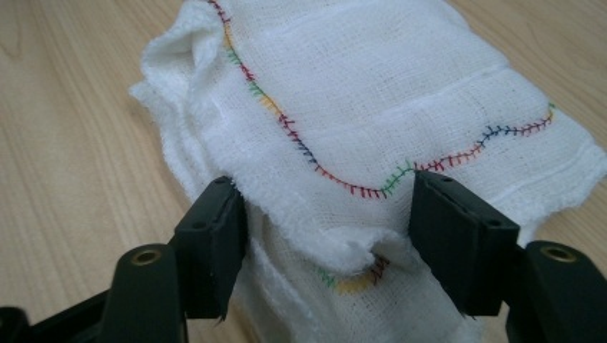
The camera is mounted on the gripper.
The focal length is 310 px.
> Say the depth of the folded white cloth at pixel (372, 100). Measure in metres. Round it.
0.11 m.
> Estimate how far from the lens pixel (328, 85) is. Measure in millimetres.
114 mm.
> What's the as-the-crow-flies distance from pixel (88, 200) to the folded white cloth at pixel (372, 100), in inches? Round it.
4 in.
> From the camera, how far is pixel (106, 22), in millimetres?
149 mm.
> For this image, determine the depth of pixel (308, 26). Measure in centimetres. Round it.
12 cm.
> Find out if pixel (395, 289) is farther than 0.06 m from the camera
Yes.
